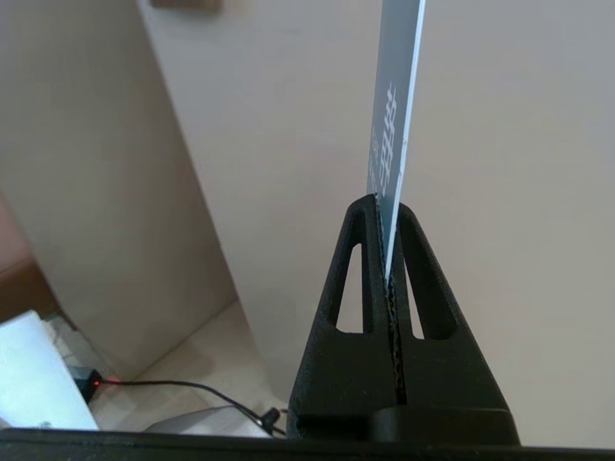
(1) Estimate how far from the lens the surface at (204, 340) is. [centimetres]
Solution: about 111.5 centimetres
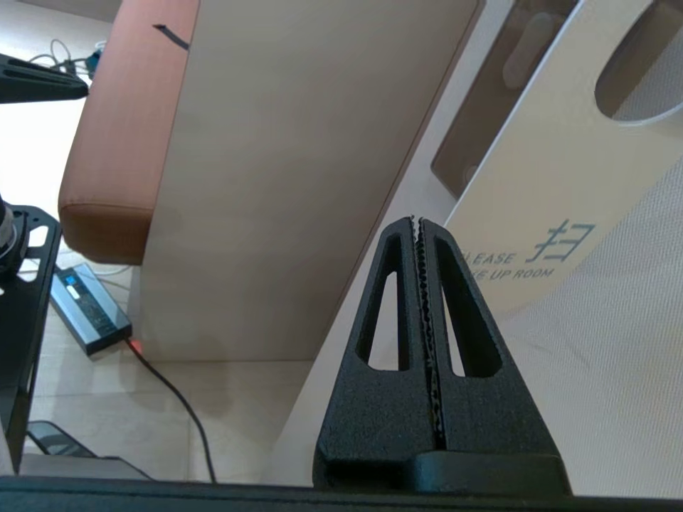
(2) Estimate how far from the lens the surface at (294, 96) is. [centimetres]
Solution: about 67.0 centimetres
